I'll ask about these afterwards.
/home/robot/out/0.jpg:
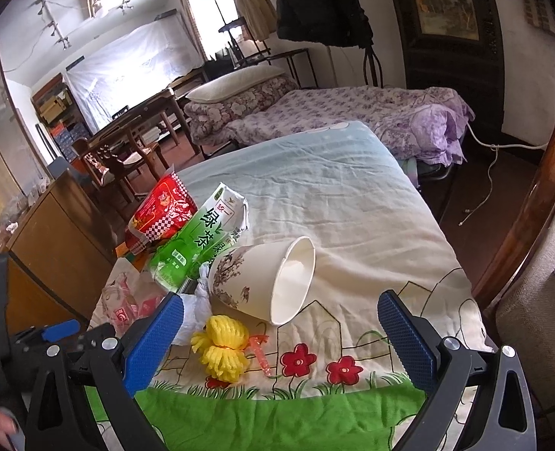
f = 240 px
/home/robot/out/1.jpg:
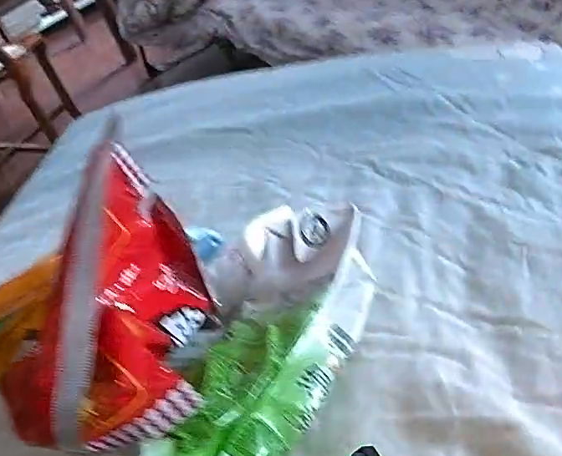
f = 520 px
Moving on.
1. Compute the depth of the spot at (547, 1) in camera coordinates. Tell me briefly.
90.3 cm from the camera.
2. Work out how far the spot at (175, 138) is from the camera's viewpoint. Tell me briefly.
The depth is 37.7 cm.
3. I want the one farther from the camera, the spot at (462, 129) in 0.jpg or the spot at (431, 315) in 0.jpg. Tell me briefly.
That would be the spot at (462, 129) in 0.jpg.
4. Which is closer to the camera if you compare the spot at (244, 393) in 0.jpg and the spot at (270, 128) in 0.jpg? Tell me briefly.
It looks like the spot at (244, 393) in 0.jpg is nearer.
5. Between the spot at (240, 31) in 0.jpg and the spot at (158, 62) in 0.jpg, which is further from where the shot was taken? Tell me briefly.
The spot at (158, 62) in 0.jpg is more distant.
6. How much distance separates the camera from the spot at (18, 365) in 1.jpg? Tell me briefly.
Approximately 14.4 cm.
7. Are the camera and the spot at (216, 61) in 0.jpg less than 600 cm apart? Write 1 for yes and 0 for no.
1
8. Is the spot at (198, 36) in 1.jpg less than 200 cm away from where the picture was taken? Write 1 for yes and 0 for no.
1
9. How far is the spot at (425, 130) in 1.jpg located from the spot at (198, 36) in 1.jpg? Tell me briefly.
Close to 114.6 cm.
